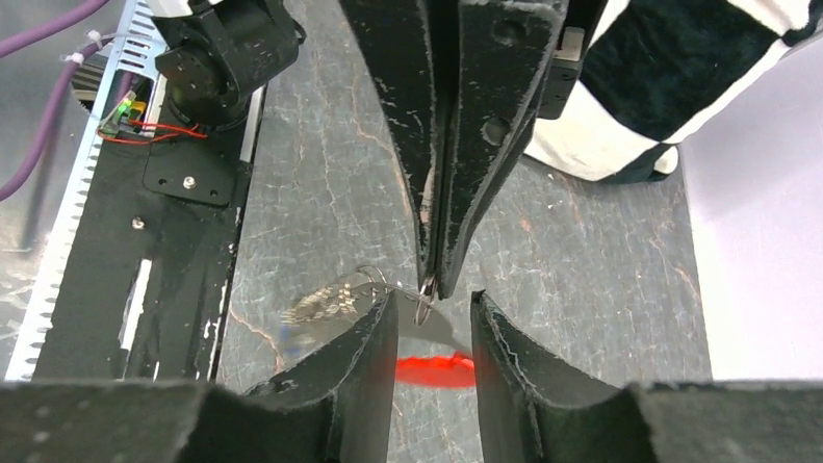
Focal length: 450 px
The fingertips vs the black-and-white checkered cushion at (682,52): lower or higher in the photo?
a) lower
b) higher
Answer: a
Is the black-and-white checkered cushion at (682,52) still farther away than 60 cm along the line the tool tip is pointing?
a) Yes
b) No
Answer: b
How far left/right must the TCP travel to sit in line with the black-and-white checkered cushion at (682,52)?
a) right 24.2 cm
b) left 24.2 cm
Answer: a
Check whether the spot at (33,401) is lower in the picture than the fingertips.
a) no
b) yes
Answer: b
